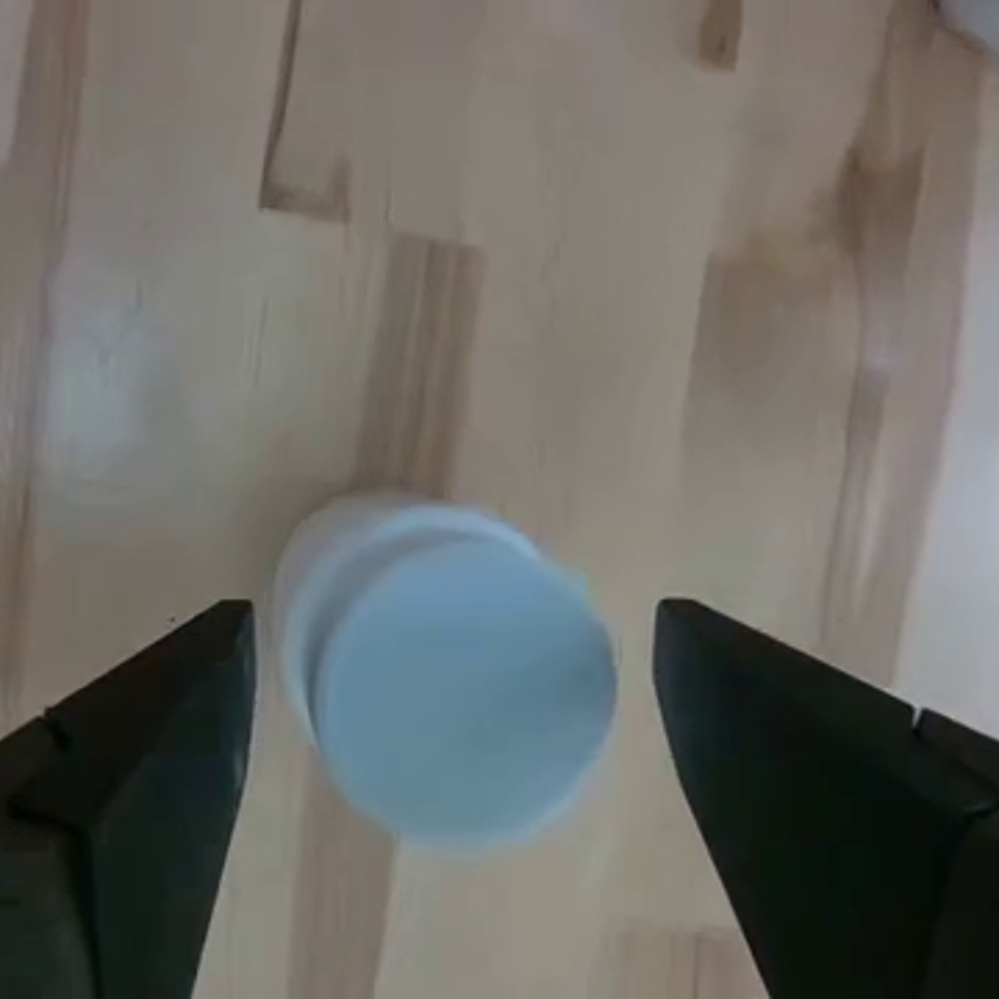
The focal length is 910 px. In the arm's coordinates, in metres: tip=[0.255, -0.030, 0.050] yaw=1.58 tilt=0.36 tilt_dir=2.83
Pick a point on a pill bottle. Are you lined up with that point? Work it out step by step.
Pill bottle: pixel (439, 681)
Spot straight below the gripper: (482, 651)
Gap right in the picture ≈ -0.008 m
Gap up in the picture ≈ 0.000 m
Picture right, in the arm's axes = (cos(yaw), sin(yaw)) = (cos(1.58), sin(1.58)) = (-0.009, 1.000)
Picture up, in the arm's axes = (-sin(yaw), cos(yaw)) = (-1.000, -0.009)
Move = gap right × picture right + gap up × picture up = -0.008 × (-0.009, 1.000) + 0.000 × (-1.000, -0.009) = (0.000, -0.008) m
Goal = tip + move = (0.255, -0.030) + (0.000, -0.008) = (0.255, -0.038) m
Length of the move = √(0.000² + (-0.008)²) = 0.008 m
Lined up (within 0.02 m)? 0.008 < 0.02, so yes
